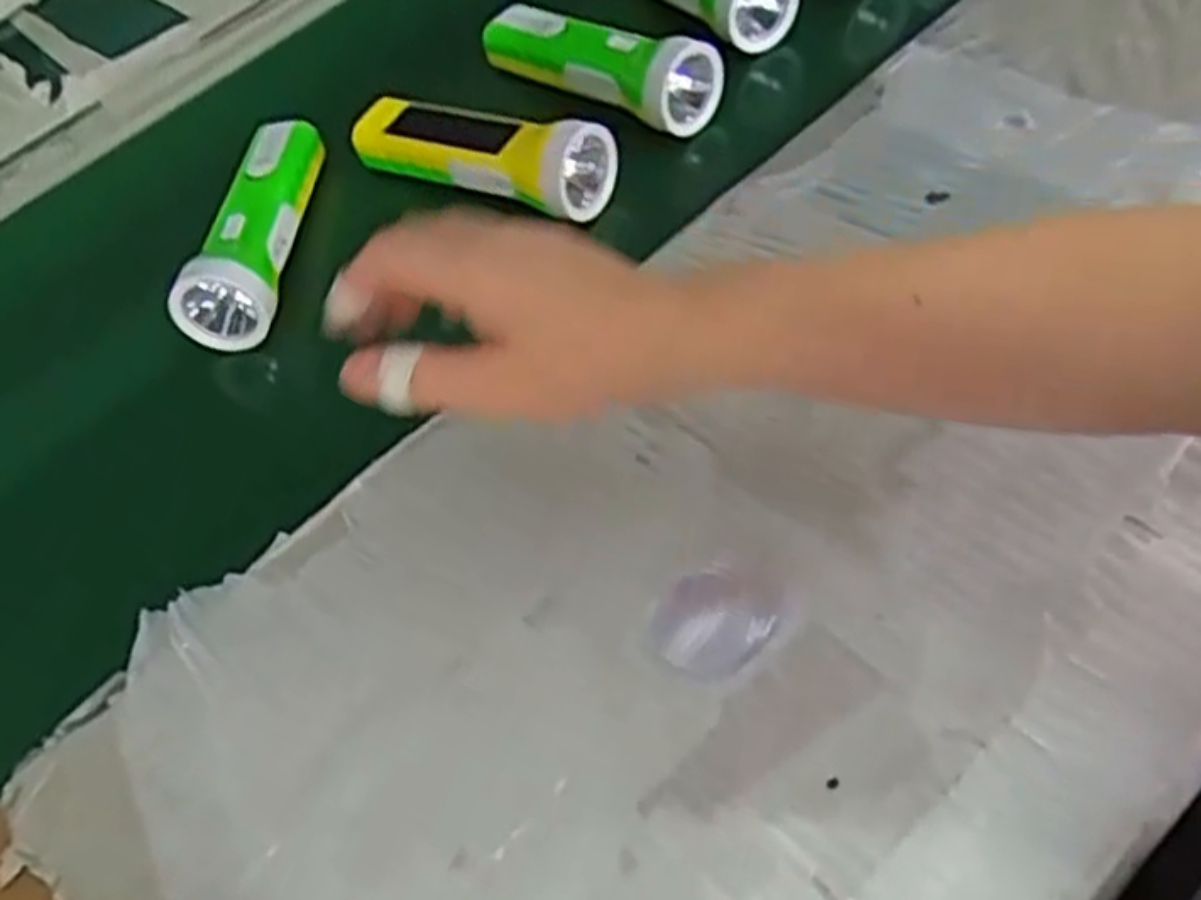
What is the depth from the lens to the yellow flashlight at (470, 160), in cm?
60.8
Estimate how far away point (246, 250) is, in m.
0.58
